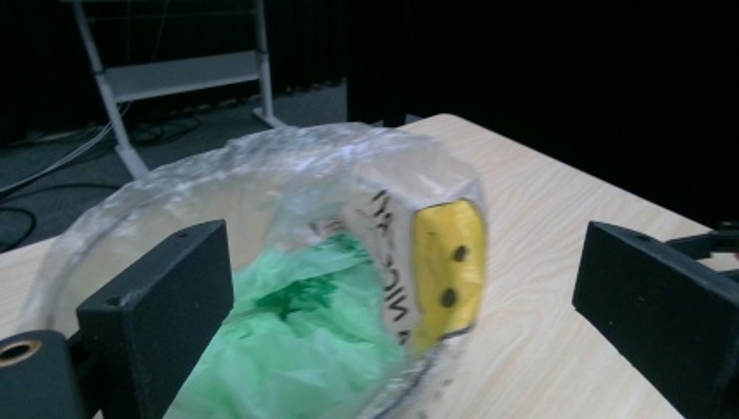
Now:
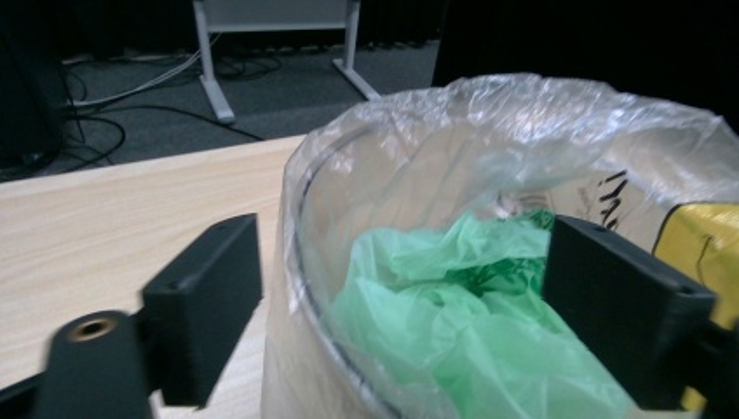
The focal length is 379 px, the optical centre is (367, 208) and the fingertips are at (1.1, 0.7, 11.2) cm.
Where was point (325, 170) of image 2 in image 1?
[108, 238]
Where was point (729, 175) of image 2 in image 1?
[459, 179]
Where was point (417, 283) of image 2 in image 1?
[236, 317]
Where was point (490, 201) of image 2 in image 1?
[292, 233]
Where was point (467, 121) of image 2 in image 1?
[235, 174]
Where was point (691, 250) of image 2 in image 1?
[425, 245]
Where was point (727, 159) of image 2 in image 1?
[454, 167]
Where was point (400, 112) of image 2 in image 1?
[179, 176]
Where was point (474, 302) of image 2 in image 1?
[277, 323]
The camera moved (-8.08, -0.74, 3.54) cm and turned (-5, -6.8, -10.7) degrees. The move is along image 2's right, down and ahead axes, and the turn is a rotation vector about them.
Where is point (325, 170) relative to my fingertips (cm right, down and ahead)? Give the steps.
Match in image 1: (108, 238)
Lens distortion: small
Corrected for the turn = (108, 238) rotated by (5, 6.8, 10.7) degrees = (171, 163)
Shift in x = 171 − 325 = -154 px
Pixels from centre = 171 − 367 = -196 px
Depth = (focal length × move right − pixels from centre × move ahead) / shift = (379 × (-8.08) − (-196) × 3.54) / (-154) = (-3062.32 − (-693.84)) / (-154) = -2368.48 / (-154) = 15.4 cm
Right of the camera = (x − centre x) × depth / focal length = (325 − 367) × 15.4 / 379 = -1.7 cm
Down from the camera = (y − centre y) × depth / focal length = (170 − 208) × 15.4 / 379 = -1.5 cm
Offset = (right, down, depth) − fingertips = (-1.7, -1.5, 15.4) − (1.1, 0.7, 11.2) = (-2.8, -2.2, 4.2) cm
Between the fingers? no
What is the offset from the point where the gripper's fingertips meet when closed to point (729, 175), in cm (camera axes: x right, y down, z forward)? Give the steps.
Match in image 1: (459, 179)
Lens distortion: small
Corrected for the turn = (459, 179) rotated by (5, 6.8, 10.7) degrees = (516, 167)
Shift in x = 516 − 729 = -213 px
Pixels from centre = 516 − 367 = 149 px
Depth = (focal length × move right − pixels from centre × move ahead) / shift = (379 × (-8.08) − 149 × 3.54) / (-213) = (-3062.32 − 527.46) / (-213) = -3589.78 / (-213) = 16.9 cm
Right of the camera ≈ 16.3 cm
Down from the camera ≈ -1.5 cm
Offset = (right, down, depth) − fingertips = (16.3, -1.5, 16.9) − (1.1, 0.7, 11.2) = (15.2, -2.2, 5.7) cm
Between the fingers? no
